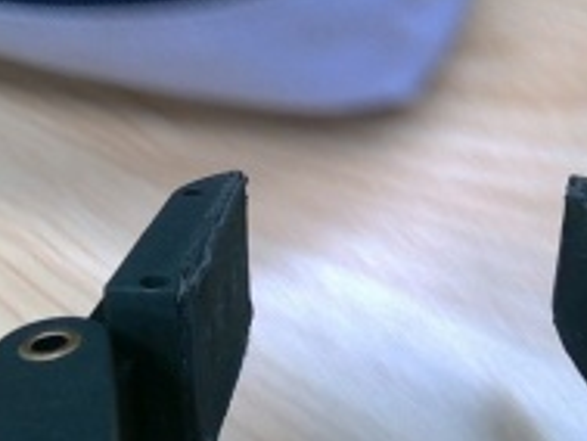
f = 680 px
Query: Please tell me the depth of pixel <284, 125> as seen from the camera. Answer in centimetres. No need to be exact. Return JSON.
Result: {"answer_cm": 16}
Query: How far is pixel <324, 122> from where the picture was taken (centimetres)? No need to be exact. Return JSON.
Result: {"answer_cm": 16}
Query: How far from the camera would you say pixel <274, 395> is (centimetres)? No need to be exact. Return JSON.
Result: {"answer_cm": 12}
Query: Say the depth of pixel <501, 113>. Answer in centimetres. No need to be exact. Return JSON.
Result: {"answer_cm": 16}
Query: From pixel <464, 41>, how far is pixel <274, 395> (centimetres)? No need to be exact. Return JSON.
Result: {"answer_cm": 11}
